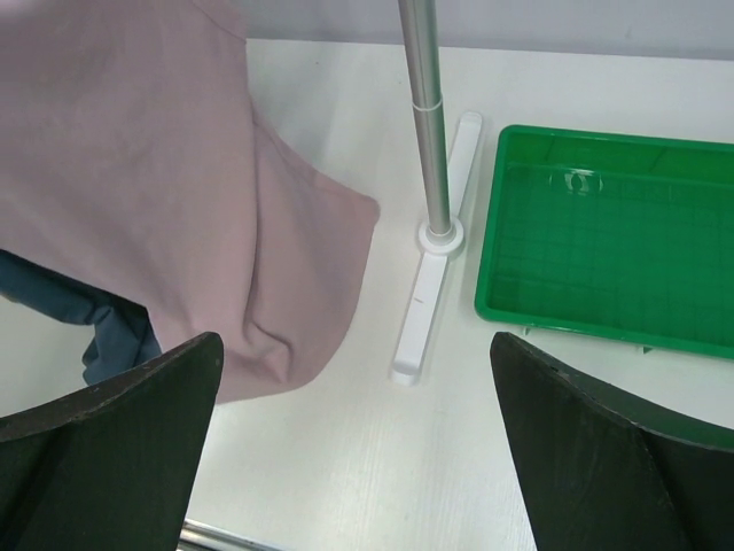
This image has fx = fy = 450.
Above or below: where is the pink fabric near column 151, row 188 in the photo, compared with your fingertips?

Above

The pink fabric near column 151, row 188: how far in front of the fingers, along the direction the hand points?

11.0 inches

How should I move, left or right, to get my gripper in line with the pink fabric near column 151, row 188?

Left

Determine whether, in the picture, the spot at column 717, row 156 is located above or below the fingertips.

Above

